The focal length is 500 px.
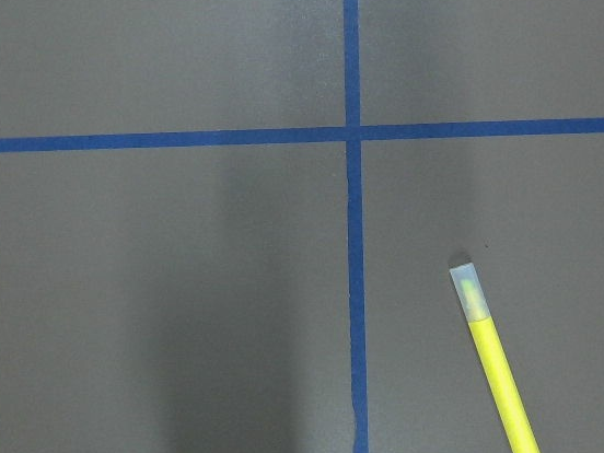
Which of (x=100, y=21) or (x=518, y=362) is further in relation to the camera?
(x=100, y=21)

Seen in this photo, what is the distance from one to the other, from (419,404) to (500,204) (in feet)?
0.469

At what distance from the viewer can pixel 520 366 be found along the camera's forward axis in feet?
1.070

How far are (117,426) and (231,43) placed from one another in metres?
0.273

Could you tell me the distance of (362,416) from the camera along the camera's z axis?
33.2 cm

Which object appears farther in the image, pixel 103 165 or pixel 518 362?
pixel 103 165

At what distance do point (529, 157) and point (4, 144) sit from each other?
14.21 inches

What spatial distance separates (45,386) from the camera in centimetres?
34.9

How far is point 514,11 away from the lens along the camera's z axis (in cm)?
33.8

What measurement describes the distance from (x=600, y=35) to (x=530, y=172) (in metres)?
0.105

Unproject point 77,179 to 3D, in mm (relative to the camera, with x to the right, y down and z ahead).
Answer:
(-156, -32, 355)

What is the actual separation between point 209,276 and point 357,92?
16.0 centimetres

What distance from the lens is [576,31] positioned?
0.334m

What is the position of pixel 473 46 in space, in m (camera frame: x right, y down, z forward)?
(0.116, -0.122, 0.339)

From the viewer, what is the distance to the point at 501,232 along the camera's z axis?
331 mm

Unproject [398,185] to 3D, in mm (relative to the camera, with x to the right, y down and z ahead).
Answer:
(65, -28, 338)

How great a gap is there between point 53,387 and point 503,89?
0.367 m

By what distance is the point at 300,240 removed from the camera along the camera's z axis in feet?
1.119

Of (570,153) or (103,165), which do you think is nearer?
(570,153)

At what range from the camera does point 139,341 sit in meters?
0.346

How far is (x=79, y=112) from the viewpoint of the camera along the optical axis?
35.7 centimetres
